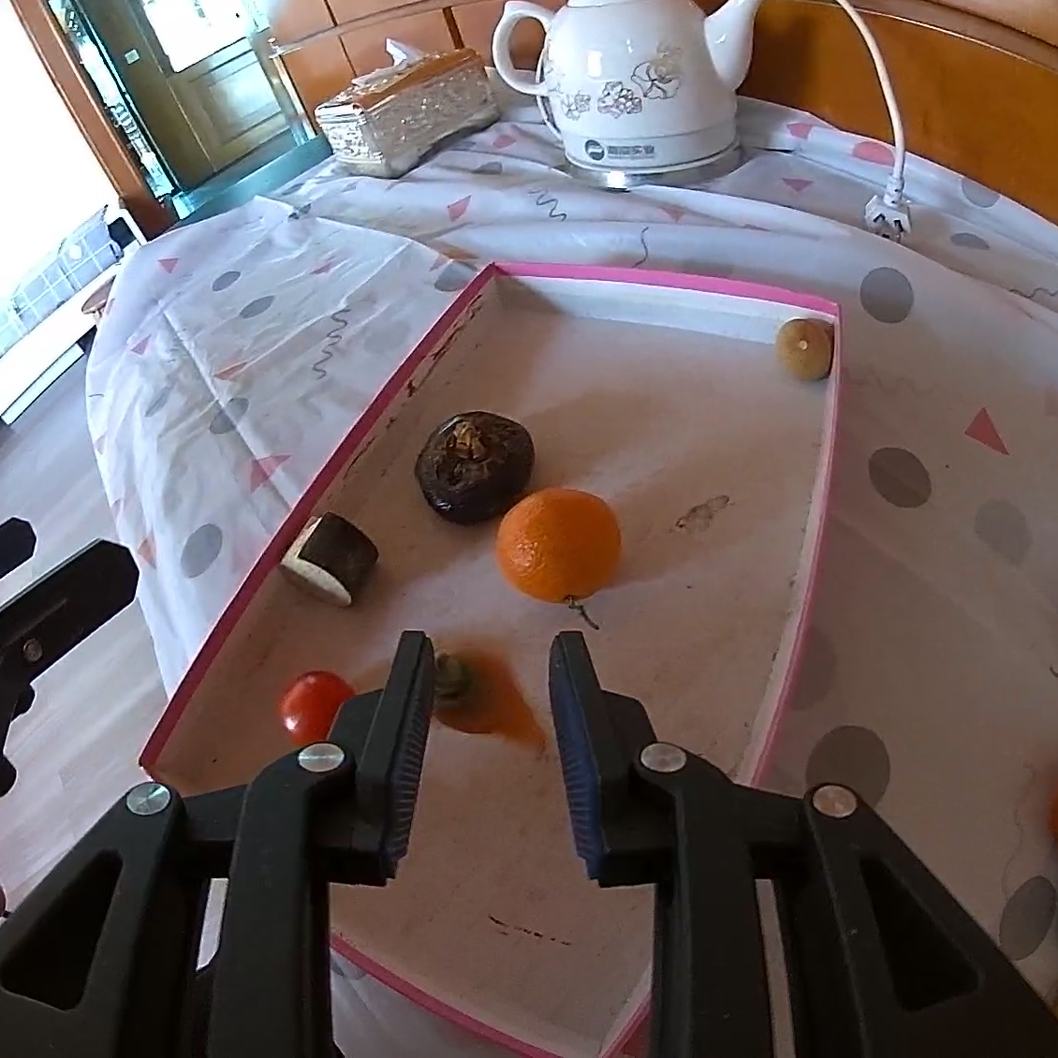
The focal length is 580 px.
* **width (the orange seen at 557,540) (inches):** 1.5
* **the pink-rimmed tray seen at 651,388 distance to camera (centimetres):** 24.9
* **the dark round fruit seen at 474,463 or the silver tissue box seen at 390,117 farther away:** silver tissue box
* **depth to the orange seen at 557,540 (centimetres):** 17.5
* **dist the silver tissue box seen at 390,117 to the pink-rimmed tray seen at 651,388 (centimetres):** 44.3
